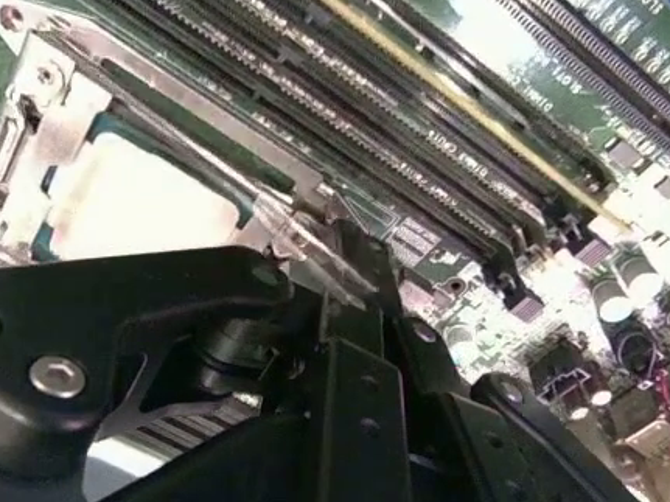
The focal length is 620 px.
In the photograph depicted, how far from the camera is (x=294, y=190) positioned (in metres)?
0.16

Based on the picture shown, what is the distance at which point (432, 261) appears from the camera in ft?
0.55

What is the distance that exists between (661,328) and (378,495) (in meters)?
0.14

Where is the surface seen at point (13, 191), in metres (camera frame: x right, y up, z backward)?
(-0.082, 0.015, -0.154)

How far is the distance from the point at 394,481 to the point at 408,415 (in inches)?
1.31

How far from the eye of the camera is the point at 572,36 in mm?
127

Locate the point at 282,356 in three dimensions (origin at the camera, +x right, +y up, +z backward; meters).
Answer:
(-0.010, -0.020, -0.115)

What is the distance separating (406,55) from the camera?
0.13 meters

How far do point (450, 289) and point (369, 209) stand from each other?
34 millimetres

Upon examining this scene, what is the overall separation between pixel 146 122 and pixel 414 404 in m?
0.09

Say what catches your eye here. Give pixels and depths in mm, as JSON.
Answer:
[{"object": "cpu", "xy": [132, 207], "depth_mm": 153}]

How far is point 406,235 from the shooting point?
16.4 cm

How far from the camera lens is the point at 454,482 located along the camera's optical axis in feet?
0.28

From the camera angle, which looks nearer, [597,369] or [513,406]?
[513,406]

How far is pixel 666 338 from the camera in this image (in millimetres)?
174

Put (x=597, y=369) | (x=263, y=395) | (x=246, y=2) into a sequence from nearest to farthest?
1. (x=263, y=395)
2. (x=246, y=2)
3. (x=597, y=369)

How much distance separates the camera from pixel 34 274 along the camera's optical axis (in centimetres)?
8.2

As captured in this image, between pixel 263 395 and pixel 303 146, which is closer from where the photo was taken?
pixel 263 395
